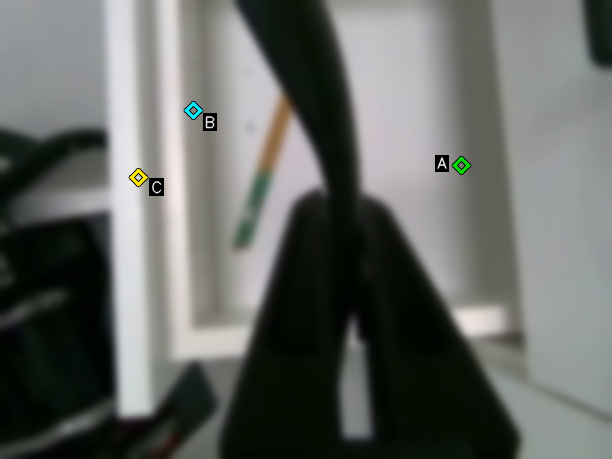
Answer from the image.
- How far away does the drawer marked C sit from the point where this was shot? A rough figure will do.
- approx. 11 in
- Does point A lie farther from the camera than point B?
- yes
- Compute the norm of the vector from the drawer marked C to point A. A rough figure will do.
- approx. 11 in
